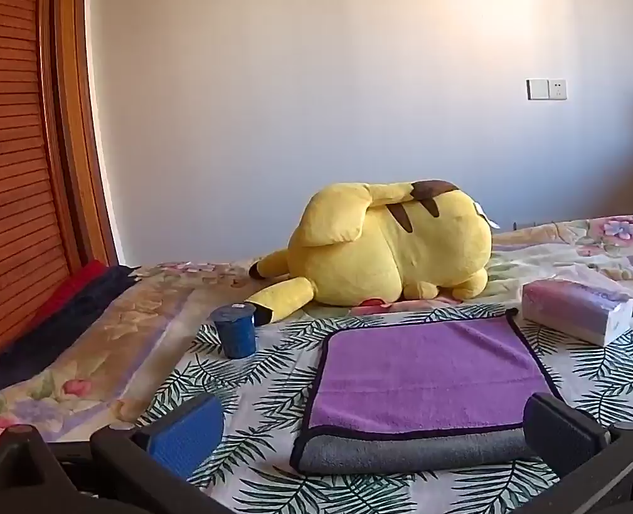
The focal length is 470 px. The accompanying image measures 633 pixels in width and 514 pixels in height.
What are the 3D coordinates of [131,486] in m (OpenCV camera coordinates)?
(-0.035, 0.040, 0.073)

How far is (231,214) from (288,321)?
120.2 centimetres

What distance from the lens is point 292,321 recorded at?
78.2cm

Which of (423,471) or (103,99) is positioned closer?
(423,471)

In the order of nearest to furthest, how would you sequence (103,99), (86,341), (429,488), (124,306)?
(429,488)
(86,341)
(124,306)
(103,99)

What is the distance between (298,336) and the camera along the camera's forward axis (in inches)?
27.55

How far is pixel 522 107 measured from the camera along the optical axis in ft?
5.396

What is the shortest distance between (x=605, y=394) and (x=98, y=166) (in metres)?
1.991

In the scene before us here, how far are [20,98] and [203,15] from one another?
1.124 m

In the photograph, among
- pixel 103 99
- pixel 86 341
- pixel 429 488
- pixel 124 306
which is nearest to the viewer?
pixel 429 488

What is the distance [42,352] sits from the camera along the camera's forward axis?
2.211 ft

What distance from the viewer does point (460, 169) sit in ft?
5.744

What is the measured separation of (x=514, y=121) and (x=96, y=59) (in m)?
1.788

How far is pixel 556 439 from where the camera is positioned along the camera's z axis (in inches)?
3.96

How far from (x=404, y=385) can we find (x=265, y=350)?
0.759ft

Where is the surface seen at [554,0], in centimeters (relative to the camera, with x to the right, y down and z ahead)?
(91.3, -106.7, 150.0)

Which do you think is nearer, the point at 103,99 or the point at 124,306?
the point at 124,306

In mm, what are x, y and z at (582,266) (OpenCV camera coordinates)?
(545, 14, 852)

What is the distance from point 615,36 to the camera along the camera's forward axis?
4.887 feet

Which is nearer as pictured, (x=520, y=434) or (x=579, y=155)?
(x=520, y=434)

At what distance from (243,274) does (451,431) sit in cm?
73.7

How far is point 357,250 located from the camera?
80.9 cm

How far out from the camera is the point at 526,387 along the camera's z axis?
1.555 ft
